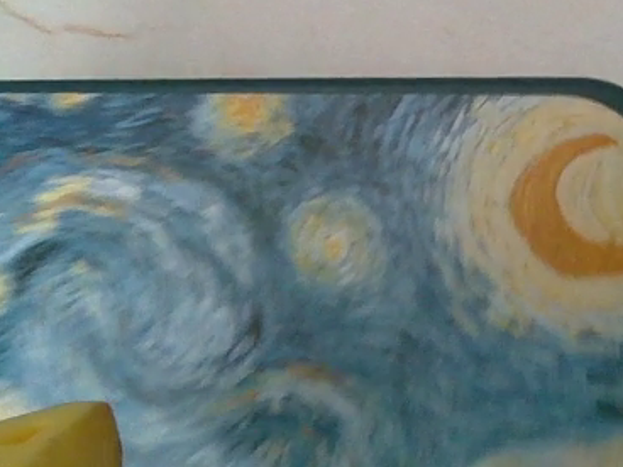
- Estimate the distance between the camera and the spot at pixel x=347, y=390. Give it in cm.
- About 10.3 centimeters
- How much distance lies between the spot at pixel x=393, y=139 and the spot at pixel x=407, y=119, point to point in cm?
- About 0.4 centimeters
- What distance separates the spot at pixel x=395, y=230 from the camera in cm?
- About 10.0 centimeters
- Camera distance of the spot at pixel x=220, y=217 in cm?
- About 11.2 centimeters
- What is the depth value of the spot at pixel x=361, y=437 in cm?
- About 10.3 centimeters
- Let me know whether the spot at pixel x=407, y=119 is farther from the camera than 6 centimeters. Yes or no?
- Yes
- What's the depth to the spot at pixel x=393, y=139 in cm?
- About 9.9 centimeters
